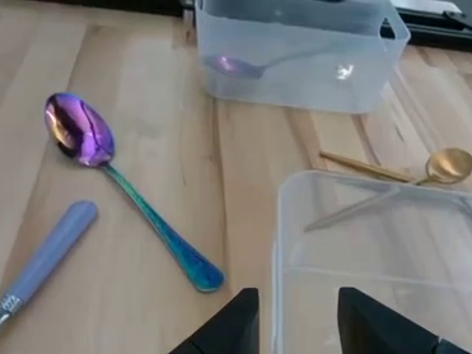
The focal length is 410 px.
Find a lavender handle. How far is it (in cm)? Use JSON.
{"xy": [78, 218], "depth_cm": 27.7}
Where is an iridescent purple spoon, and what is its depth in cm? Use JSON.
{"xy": [78, 126], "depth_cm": 30.7}
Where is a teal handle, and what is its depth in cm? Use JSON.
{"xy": [205, 275], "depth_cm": 26.7}
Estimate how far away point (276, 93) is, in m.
0.400
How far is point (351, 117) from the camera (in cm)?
42.3
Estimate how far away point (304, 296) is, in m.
0.275
